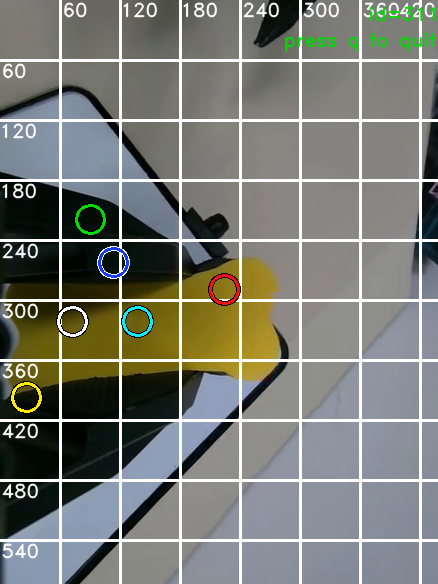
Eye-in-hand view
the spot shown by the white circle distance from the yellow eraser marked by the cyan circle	0.6 inches
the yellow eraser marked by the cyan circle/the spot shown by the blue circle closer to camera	the spot shown by the blue circle
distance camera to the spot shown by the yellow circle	2.9 inches
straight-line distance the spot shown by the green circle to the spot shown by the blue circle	0.3 inches
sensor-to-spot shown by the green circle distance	2.5 inches
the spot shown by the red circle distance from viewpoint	3.7 inches
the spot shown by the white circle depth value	3.5 inches
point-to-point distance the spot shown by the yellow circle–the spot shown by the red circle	2.0 inches
